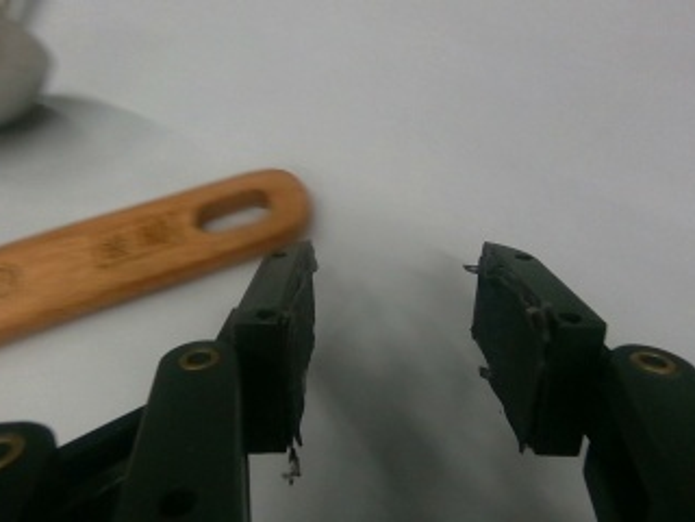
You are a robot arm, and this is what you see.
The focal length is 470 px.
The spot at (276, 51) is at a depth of 17 cm.
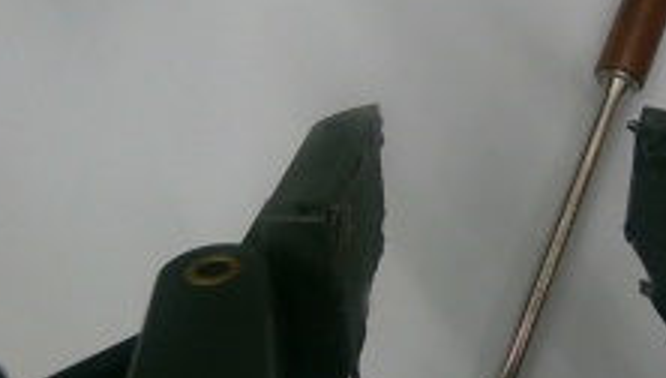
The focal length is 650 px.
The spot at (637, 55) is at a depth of 20 cm.
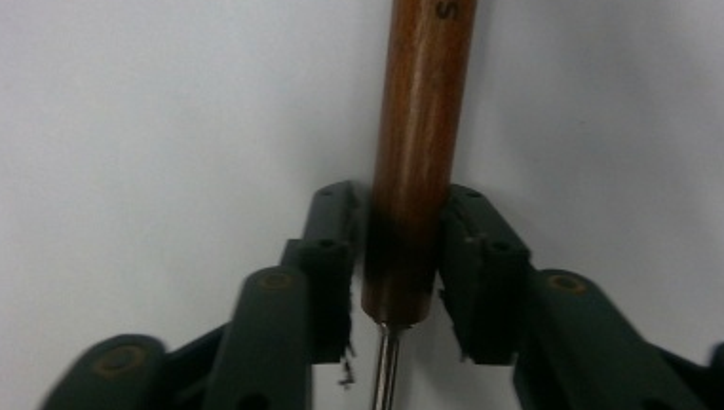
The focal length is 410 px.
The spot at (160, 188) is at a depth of 11 cm.
